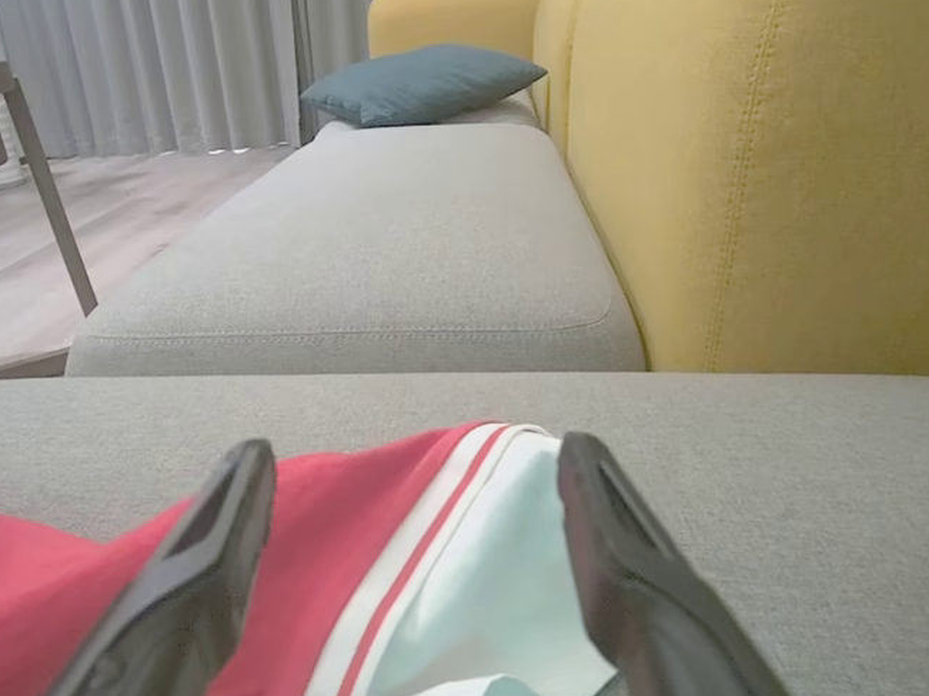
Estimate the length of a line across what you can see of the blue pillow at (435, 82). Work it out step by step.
Physical size ≈ 53.2 cm
Opposite edges: (318, 109), (530, 61)
Apparent size = √((530 − 318)² + (109 − 61)²) = 217 px
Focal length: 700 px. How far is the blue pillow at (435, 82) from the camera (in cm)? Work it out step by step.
Depth = focal length × physical size / apparent size = 700 × 53.2 / 217 = 171.6 cm
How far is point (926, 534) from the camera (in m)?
0.28
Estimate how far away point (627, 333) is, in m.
0.64
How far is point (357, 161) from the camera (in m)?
1.19
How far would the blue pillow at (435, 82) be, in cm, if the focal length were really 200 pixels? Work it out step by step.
Depth = focal length × physical size / apparent size = 200 × 53.2 / 217 = 49.0 cm
